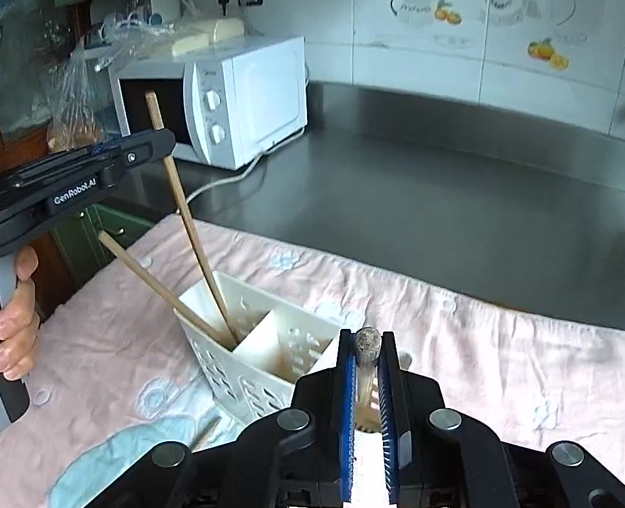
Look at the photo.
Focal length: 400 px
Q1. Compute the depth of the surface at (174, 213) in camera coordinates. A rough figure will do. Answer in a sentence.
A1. The distance between the lens and the surface at (174, 213) is 74 centimetres.

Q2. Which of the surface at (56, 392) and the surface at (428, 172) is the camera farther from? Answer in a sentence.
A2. Seen from the camera, of the surface at (56, 392) and the surface at (428, 172) the further one is the surface at (428, 172).

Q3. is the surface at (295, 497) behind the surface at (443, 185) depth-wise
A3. no

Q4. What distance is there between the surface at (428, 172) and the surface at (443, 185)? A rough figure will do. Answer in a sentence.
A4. The surface at (428, 172) and the surface at (443, 185) are 6 centimetres apart.

